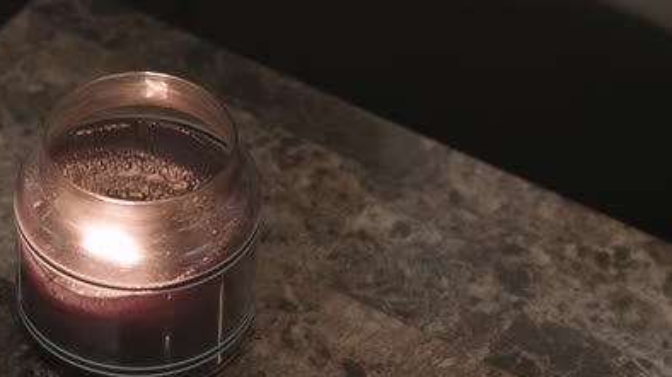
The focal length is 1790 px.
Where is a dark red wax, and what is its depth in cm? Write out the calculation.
Pixel: (137, 314)
Endpoints: (26, 313), (244, 316)
Apparent size = sqrt((244 - 26)^2 + (316 - 313)^2) = 218 px
Real size: about 8.9 cm
Distance from the camera = focal length * real size / apparent size = 1790 * 8.9 / 218 = 73.1 cm
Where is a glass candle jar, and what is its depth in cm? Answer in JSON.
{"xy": [137, 232], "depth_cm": 70.0}
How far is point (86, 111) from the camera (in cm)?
74.2
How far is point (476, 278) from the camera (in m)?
0.81
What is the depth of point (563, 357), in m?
0.78
